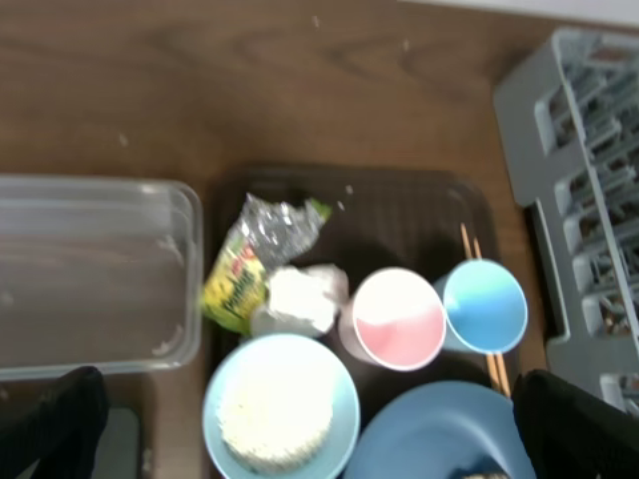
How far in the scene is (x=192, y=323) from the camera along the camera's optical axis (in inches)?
11.47

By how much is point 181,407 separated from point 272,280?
13.0cm

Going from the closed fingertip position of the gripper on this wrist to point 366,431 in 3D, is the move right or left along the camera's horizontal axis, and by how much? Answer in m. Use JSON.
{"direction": "right", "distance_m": 0.039}

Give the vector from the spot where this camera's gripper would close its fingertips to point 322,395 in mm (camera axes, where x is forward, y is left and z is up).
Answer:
(268, -5, -98)

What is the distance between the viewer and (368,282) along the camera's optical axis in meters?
0.338

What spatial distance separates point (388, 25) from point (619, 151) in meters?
0.312

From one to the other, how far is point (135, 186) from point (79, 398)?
25.1 cm

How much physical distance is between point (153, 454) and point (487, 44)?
599mm

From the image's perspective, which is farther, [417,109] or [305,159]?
[417,109]

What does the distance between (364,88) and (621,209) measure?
33.9 cm

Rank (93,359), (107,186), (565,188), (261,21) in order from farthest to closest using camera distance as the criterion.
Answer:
(261,21) > (565,188) > (93,359) > (107,186)

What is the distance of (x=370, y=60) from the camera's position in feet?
1.701

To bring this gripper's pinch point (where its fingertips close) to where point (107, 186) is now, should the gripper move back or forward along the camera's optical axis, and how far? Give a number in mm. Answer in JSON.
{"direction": "forward", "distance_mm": 210}

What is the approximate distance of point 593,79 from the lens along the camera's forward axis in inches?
20.93

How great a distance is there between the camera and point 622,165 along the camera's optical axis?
1.759 ft

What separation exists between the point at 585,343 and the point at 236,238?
1.108ft

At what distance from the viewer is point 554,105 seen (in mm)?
453

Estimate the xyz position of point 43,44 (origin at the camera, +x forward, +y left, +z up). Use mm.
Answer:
(436, 283, 200)

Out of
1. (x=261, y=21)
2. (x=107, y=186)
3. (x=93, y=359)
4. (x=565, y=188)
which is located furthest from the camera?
(x=261, y=21)

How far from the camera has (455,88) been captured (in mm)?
532

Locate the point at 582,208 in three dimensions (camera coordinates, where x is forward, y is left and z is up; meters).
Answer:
(0.419, -0.255, 0.030)

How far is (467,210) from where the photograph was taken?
47.5 cm

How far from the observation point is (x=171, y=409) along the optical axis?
14.02 inches

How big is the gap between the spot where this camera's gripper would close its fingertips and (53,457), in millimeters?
51

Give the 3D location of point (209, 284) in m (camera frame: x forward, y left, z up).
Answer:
(0.373, 0.095, -0.039)

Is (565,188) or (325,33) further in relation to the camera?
(325,33)

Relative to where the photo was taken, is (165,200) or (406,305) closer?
(165,200)
